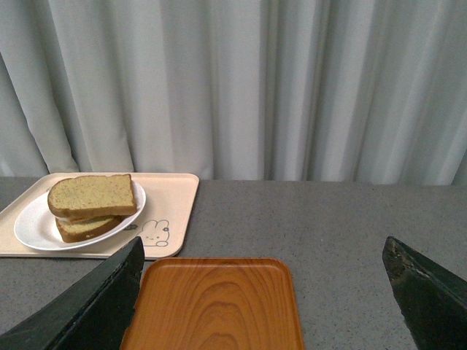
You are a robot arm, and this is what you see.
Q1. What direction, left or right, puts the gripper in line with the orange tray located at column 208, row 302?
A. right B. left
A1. B.

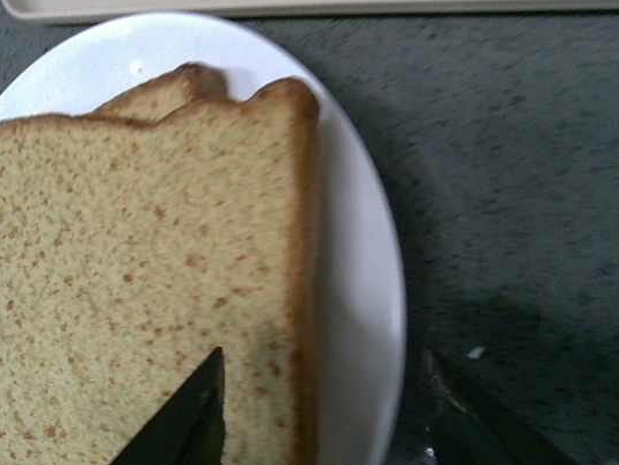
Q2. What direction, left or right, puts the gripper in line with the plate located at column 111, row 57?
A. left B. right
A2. A.

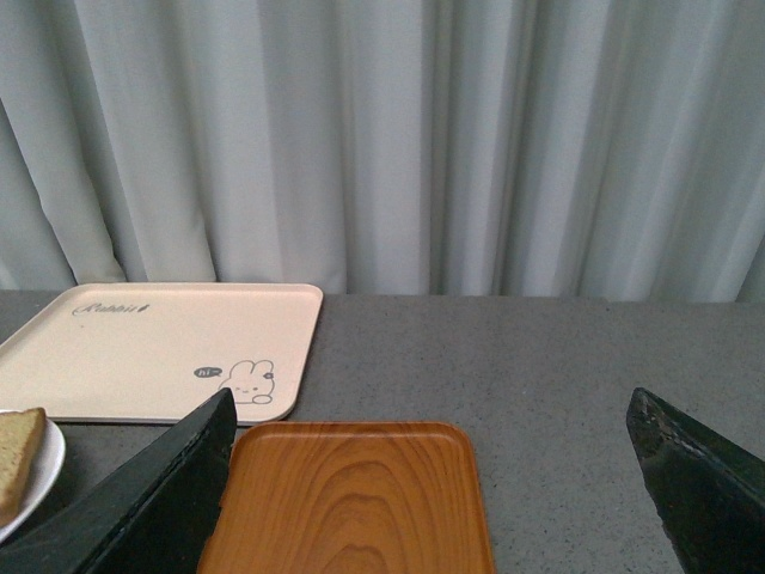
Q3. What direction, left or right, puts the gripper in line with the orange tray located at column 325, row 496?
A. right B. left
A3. B.

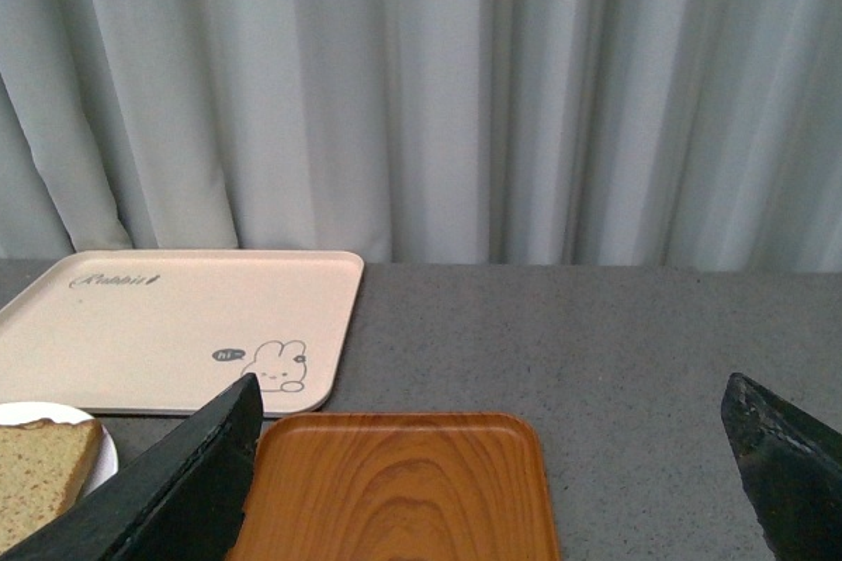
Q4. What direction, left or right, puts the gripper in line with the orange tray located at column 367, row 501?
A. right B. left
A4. B.

